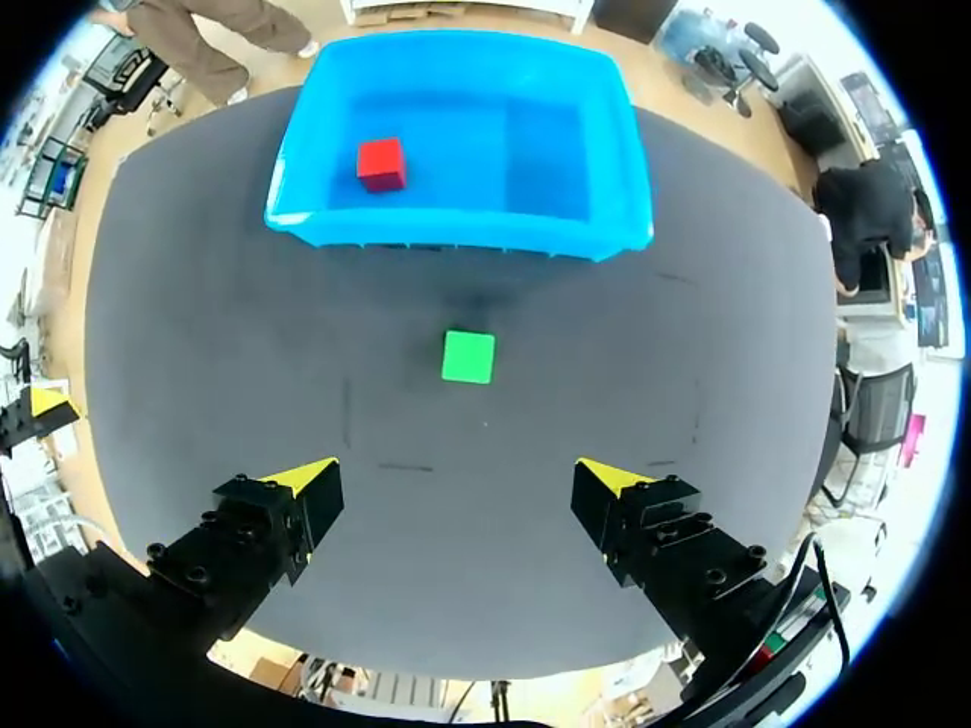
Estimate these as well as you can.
Quick check: width of the green cube seen at (468, 357)? (Unit: millimetres) Digits only.
31
how far away is the green cube seen at (468, 357) from the red cube seen at (381, 161)
(Unit: millimetres) Digits only.
145
